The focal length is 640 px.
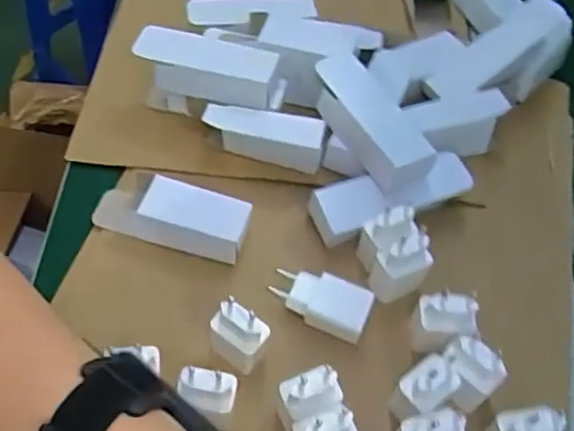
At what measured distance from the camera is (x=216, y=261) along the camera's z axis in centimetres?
53.6

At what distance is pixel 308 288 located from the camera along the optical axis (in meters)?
0.511

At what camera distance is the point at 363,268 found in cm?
54.0

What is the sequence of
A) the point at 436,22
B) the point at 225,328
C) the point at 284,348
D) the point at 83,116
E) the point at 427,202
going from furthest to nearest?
the point at 436,22 > the point at 83,116 > the point at 427,202 > the point at 284,348 > the point at 225,328

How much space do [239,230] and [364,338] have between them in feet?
0.429

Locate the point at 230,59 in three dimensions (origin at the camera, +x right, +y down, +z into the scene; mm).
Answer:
(-52, -144, 582)

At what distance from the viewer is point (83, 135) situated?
60.0 centimetres

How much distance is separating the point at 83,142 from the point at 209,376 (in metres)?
0.282

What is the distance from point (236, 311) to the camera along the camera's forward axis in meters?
0.449

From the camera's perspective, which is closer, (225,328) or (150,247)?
(225,328)

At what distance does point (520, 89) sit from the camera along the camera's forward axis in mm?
645

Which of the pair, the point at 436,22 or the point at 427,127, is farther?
the point at 436,22

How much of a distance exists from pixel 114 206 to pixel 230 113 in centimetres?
13.3

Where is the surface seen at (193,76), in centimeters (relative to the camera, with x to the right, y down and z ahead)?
(-8.5, -12.6, 57.1)

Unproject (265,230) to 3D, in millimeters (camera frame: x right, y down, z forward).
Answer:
(-19, 12, 551)

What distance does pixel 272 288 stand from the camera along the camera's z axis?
517 millimetres

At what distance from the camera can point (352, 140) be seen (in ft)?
1.855

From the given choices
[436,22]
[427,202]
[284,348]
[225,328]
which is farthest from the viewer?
[436,22]

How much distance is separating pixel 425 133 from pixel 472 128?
0.151 ft

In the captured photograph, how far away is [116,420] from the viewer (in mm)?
246

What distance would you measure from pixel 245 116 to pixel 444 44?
22.1 cm

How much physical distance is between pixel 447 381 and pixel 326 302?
4.18 inches

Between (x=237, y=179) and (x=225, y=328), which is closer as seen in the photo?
(x=225, y=328)
